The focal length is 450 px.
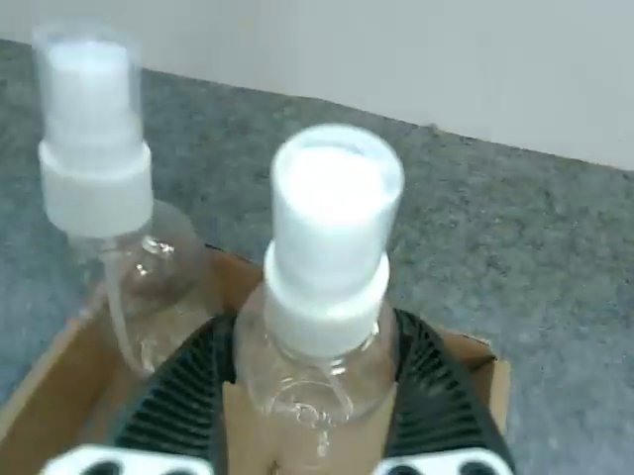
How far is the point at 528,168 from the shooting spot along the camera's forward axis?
27.3cm

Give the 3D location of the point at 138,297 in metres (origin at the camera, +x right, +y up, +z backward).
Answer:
(-0.053, -0.017, -0.124)

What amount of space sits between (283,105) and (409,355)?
218mm

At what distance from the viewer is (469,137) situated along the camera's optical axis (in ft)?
0.935

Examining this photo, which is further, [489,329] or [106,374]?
[489,329]

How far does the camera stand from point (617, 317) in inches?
8.76

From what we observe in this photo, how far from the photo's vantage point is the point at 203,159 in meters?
0.259

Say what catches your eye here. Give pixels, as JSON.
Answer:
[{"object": "held bottle", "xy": [322, 287]}]

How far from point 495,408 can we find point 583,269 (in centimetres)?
12.0

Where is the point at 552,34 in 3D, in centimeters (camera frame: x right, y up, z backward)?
(11.4, 10.4, -22.8)

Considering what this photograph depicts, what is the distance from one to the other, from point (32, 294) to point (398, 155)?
20.5 cm

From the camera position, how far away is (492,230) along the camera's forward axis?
9.68 inches

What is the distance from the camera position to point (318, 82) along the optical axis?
0.281 m

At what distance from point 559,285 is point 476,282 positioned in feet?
0.141

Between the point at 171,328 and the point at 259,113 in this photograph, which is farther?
the point at 259,113

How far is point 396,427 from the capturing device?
0.088 meters

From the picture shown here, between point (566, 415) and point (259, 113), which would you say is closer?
point (566, 415)

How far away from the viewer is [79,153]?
0.299 feet
